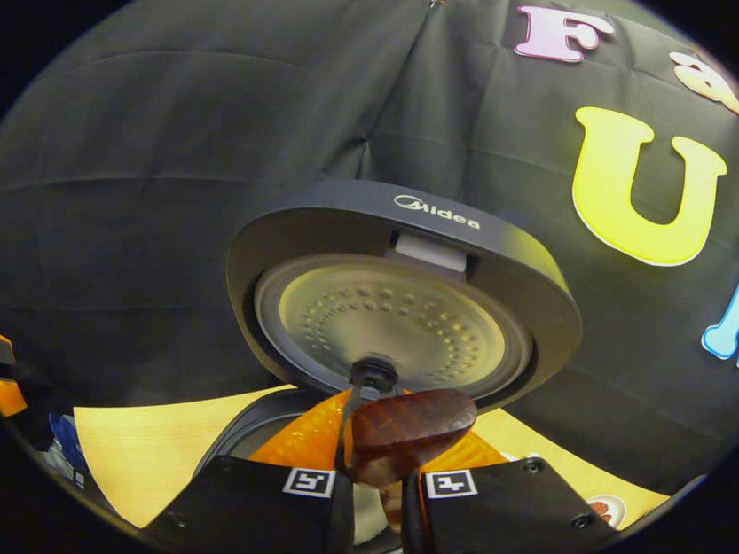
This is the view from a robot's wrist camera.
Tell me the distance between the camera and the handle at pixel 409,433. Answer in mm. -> The handle at pixel 409,433 sits about 61 millimetres away.
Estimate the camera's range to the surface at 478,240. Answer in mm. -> The surface at 478,240 sits about 96 millimetres away.
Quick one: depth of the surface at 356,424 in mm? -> Maybe 68 millimetres.
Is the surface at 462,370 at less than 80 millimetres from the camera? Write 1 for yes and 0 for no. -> 0
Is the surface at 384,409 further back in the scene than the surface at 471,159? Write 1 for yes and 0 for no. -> 0
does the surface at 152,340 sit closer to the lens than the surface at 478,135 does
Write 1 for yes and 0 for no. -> 0
